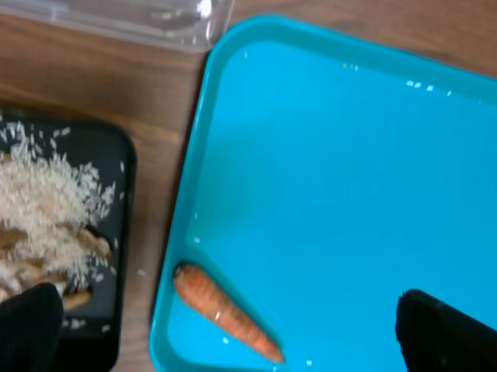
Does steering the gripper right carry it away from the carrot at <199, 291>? yes
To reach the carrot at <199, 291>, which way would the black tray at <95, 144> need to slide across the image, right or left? right
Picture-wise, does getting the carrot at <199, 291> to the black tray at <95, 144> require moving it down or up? up
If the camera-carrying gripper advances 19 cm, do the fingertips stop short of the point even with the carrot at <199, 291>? no
